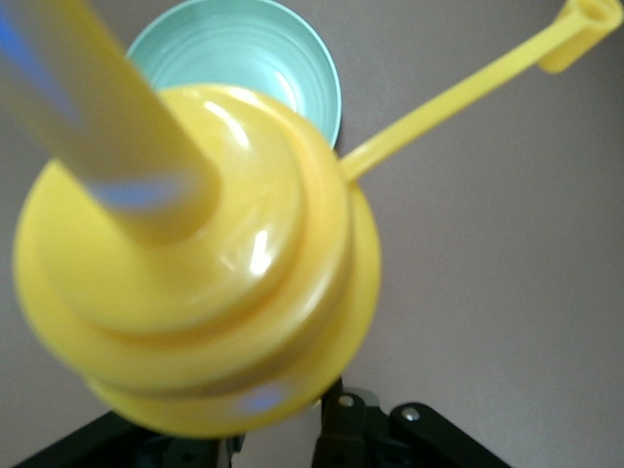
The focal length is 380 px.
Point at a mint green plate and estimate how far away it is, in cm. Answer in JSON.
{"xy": [252, 44], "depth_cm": 33.0}
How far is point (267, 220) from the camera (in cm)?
7.1
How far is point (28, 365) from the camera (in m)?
0.349
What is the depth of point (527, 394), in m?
0.301
